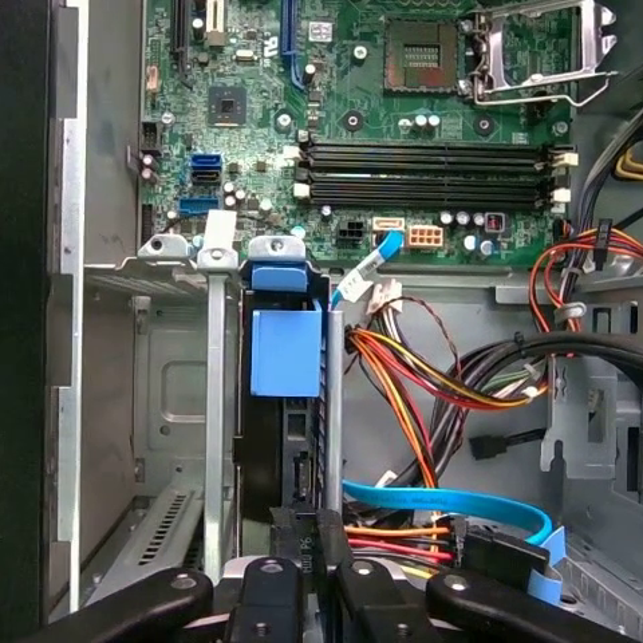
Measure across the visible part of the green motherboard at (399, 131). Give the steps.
True span ≈ 24.0 cm
Opposite edges: (142, 130), (568, 133)
Span in pixels = √((568 − 142)² + (133 − 130)²) = 426 px
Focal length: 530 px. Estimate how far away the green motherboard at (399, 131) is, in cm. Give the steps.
Distance from the camera = focal length × true span ÷ span in pixels = 530 × 24.0 ÷ 426 = 29.9 cm
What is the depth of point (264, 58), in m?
0.297
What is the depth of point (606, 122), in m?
0.307
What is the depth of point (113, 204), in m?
0.261
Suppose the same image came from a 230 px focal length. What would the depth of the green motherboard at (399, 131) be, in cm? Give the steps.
Distance from the camera = focal length × true span ÷ span in pixels = 230 × 24.0 ÷ 426 = 13.0 cm
